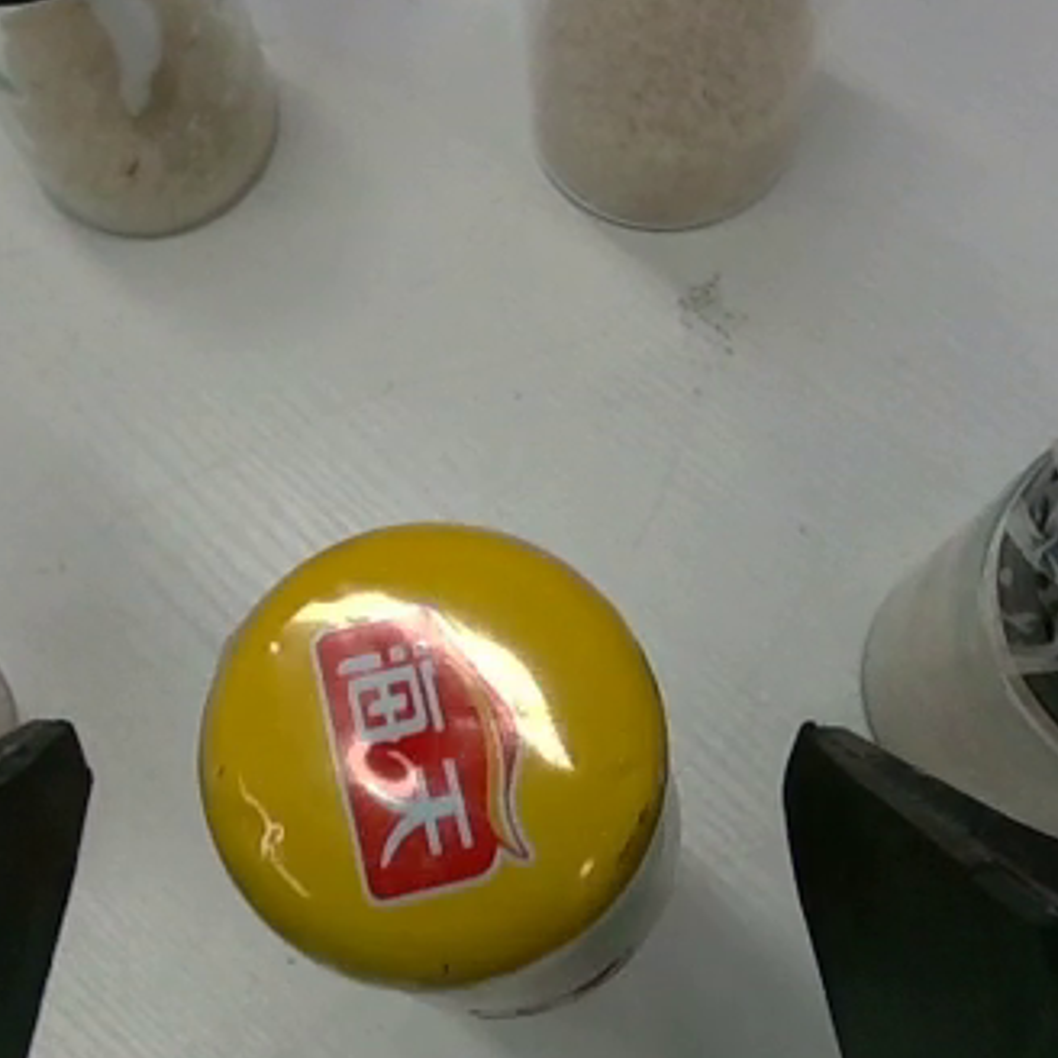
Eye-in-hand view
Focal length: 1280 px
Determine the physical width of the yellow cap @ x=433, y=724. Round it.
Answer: About 3 cm across.
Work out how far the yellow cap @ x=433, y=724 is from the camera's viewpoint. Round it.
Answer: It's about 9 cm away.
